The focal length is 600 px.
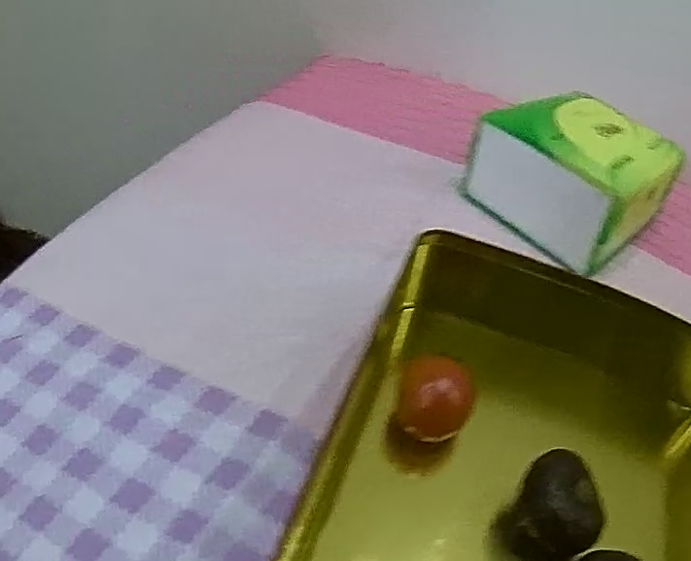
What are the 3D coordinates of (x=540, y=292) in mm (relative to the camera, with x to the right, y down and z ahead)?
(87, 2, 261)

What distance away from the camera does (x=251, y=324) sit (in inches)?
10.73

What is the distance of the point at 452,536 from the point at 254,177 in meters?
0.25

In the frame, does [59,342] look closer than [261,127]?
Yes

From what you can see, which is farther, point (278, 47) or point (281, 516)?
point (278, 47)

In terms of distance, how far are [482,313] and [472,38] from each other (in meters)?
0.32

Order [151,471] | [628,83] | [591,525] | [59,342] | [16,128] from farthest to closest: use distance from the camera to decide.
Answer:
[16,128] → [628,83] → [59,342] → [151,471] → [591,525]

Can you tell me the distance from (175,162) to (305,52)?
262mm

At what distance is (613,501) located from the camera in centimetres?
22.1

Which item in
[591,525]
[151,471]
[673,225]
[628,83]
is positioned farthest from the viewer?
[628,83]

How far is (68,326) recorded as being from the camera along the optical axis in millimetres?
261

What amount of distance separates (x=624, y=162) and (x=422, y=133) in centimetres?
16.2

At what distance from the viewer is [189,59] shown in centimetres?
63.7

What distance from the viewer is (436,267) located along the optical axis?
0.27 m

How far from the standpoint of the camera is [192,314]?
274 mm

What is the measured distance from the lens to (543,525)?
7.36 inches

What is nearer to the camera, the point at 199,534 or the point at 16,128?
the point at 199,534

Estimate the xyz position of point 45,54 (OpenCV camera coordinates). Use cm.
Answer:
(-38.9, -33.6, 71.3)

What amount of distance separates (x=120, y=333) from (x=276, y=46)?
422 millimetres

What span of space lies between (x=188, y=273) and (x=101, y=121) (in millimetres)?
564

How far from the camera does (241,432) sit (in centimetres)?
22.7

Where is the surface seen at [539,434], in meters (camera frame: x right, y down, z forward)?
(0.085, 0.062, 0.242)

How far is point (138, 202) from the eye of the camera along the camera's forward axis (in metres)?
0.34
